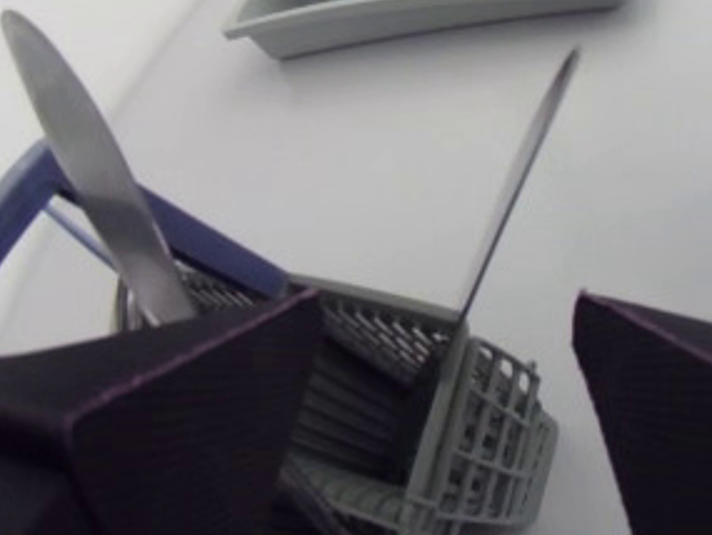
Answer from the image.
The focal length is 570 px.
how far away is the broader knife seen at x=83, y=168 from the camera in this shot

I'd say 10.4 cm.

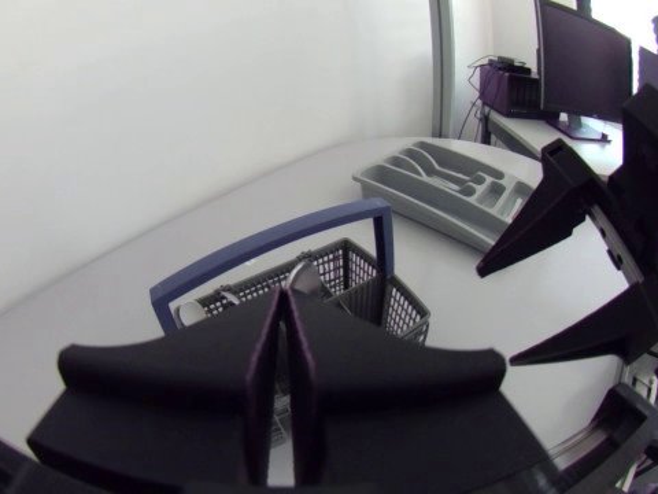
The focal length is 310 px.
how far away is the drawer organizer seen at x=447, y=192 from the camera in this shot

I'd say 57.7 cm.

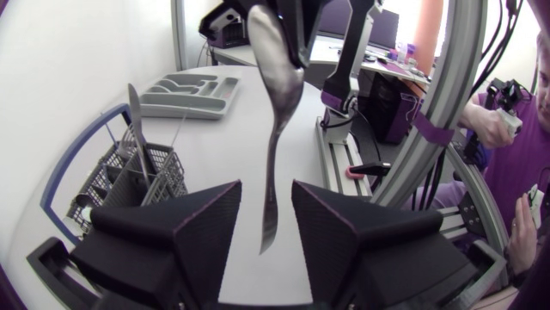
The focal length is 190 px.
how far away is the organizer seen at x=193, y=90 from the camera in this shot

I'd say 66.1 cm.

